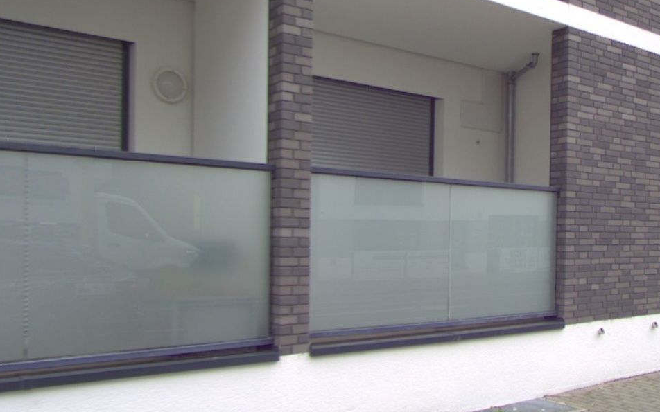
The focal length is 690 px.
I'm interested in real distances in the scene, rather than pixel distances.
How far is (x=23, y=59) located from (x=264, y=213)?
7.81ft

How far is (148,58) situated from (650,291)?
5.24 metres

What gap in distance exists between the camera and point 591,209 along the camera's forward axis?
6255 millimetres

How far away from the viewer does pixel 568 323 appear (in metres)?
6.10

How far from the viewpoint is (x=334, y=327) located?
4919 millimetres

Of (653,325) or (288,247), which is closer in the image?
(288,247)

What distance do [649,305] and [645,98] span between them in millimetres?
2084

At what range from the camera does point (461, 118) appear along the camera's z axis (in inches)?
305

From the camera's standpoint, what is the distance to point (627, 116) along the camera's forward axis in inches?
259

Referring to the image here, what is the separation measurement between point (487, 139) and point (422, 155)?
863mm

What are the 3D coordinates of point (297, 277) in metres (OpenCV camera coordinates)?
(-0.21, 0.46, 4.70)

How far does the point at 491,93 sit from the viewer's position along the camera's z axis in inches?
312

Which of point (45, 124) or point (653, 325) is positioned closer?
point (45, 124)

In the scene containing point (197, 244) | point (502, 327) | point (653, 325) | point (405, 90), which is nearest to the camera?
point (197, 244)

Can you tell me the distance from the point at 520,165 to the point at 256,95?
390cm

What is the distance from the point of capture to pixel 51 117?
5.87 meters

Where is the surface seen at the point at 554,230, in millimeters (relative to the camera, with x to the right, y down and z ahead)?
(2076, 208, 6121)

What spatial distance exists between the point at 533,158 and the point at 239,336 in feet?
14.9

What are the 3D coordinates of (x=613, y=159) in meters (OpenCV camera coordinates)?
(2.77, -0.45, 6.44)

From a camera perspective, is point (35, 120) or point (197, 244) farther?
point (35, 120)

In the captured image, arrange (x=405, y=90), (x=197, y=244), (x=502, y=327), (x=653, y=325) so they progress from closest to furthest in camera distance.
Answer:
(x=197, y=244) → (x=502, y=327) → (x=653, y=325) → (x=405, y=90)

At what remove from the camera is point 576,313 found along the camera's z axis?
6.13 m

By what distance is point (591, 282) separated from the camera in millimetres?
6222
